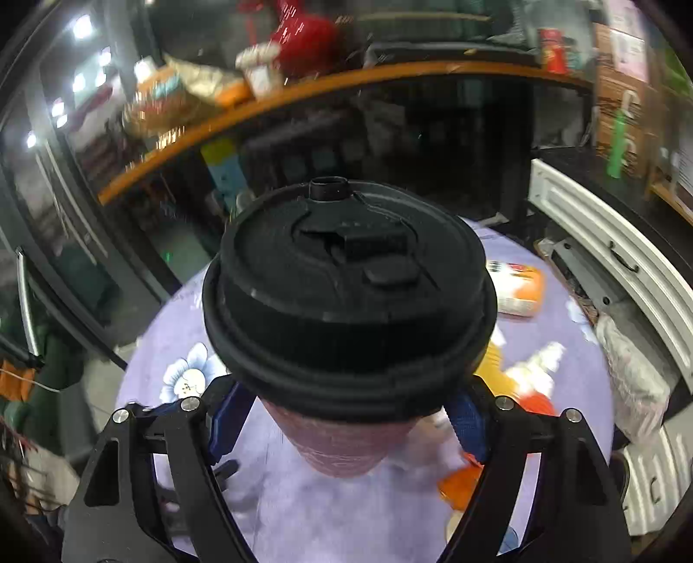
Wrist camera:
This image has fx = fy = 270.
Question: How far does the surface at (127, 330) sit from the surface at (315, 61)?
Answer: 2087mm or so.

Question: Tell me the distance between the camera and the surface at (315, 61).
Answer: 556mm, roughly.

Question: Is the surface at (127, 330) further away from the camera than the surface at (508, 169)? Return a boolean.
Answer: True

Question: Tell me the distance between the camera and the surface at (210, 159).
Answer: 1053mm, roughly.

